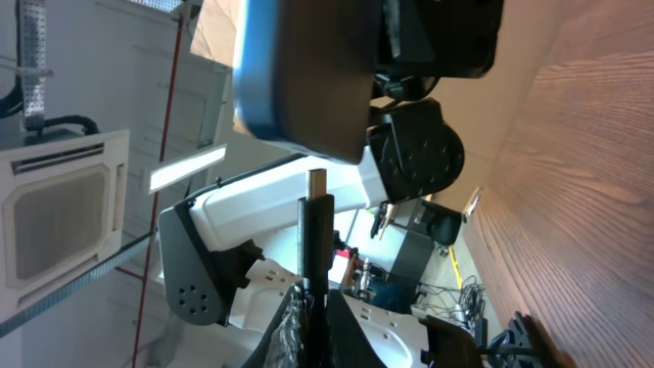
Which sits in front relative to the camera, the spot at pixel (555, 127) or the spot at pixel (63, 236)? Use a full sentence. The spot at pixel (555, 127) and the spot at pixel (63, 236) differ in depth, and the closer of them is the spot at pixel (555, 127).
For this image, is the camera closer to the spot at pixel (152, 92) or not, when compared with the spot at pixel (653, 193)? Answer yes or no. No
So how far away from us is the spot at pixel (497, 205) in this picture? Report lengths in meters. No need to be exact. Use a full sentence. The distance from the camera to the spot at pixel (497, 205) is 0.7 metres.
Estimate the real-world distance between the spot at pixel (497, 205) and the spot at pixel (63, 236). Report lengths in meters. No need to be exact. Reply in plain English. Straight-line distance, the spot at pixel (497, 205) to the spot at pixel (63, 236): 2.5 metres.
The spot at pixel (166, 51) is how far from the camera? Report lengths in meters. No need to be exact. Use a full sentence. The range from the camera to the spot at pixel (166, 51) is 3.2 metres.
how far apart the spot at pixel (653, 193) and the spot at pixel (152, 92)
Report lengths in meters. No need to be exact. Reply in plain English. Straight-line distance, the spot at pixel (653, 193) to the spot at pixel (152, 92): 3.7 metres.
What depth does the camera see the spot at pixel (173, 153) at? Report lengths in meters. No need to be exact. Use a full sentence. Along the camera's viewing axis, the spot at pixel (173, 153) is 3.6 metres out.
